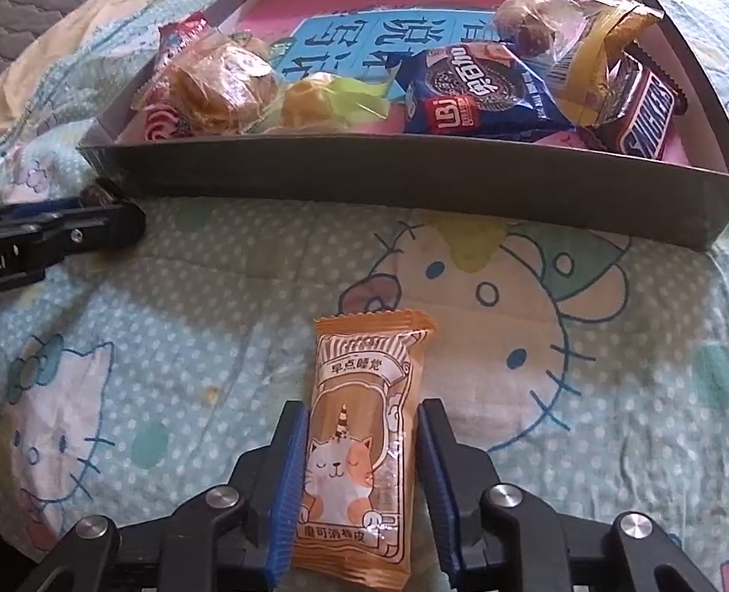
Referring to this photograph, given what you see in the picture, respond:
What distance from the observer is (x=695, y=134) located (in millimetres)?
143

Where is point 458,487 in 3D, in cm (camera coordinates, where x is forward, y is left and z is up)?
(8.0, -1.9, -3.8)

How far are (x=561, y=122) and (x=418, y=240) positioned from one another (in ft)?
0.24

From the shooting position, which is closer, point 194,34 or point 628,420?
point 628,420

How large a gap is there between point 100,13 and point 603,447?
0.65 metres

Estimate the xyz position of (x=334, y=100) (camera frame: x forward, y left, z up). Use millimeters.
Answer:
(159, 12, 76)

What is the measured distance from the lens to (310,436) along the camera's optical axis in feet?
0.36

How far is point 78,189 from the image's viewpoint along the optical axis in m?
0.21

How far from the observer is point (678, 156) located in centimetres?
14.6

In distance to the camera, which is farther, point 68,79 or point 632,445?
point 68,79

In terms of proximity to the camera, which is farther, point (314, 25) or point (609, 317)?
point (314, 25)

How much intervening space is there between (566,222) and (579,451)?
0.273ft

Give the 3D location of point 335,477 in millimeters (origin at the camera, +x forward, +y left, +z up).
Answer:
(102, 7, -45)

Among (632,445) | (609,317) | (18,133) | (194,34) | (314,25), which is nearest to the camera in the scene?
(632,445)

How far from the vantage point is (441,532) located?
7.6cm

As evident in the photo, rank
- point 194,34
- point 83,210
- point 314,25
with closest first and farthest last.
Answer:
point 83,210
point 194,34
point 314,25

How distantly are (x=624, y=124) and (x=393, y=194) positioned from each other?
0.09m

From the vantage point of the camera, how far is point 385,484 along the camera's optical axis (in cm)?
10.1

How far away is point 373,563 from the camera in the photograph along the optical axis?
0.300 ft

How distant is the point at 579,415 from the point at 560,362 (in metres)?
0.02

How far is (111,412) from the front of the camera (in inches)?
5.56

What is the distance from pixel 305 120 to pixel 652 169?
0.418 feet

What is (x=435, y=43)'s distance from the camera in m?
0.22
